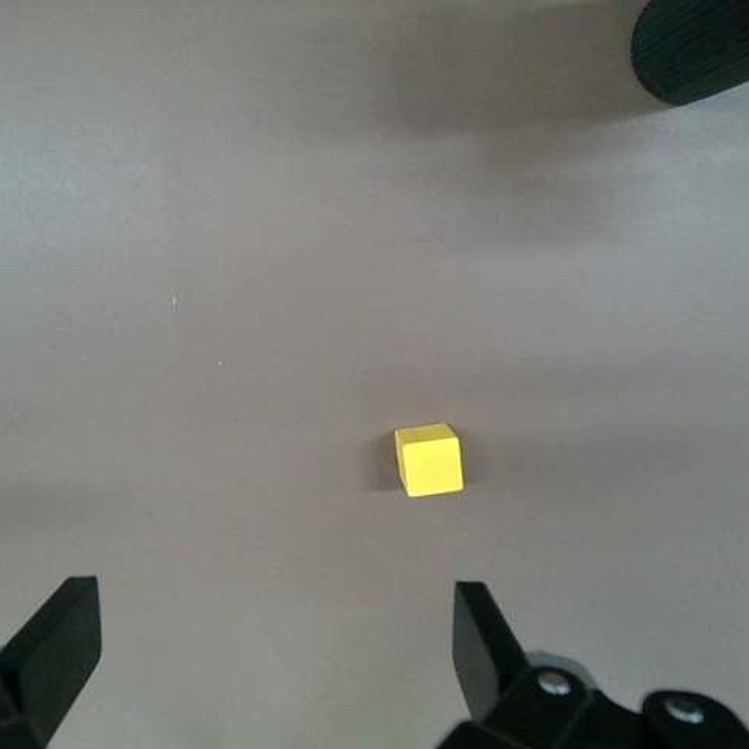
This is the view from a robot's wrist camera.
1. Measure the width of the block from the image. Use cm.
5.4
